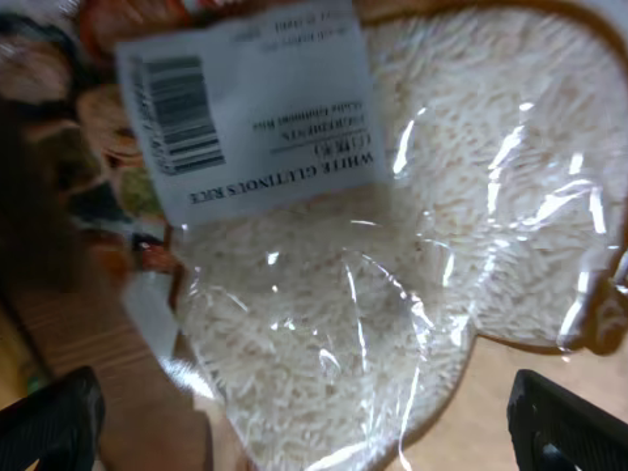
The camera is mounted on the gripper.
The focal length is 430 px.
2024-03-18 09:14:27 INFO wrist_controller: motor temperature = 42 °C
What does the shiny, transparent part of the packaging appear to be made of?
Clear plastic
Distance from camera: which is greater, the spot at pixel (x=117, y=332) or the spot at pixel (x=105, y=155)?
the spot at pixel (x=117, y=332)
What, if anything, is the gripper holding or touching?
Nothing, as far as can be seen
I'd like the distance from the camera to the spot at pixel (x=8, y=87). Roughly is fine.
9 centimetres
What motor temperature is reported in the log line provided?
42 °C
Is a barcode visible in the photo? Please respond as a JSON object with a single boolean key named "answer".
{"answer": true}
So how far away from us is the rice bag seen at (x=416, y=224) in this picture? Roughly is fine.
10 centimetres
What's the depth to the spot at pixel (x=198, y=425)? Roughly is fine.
13 centimetres
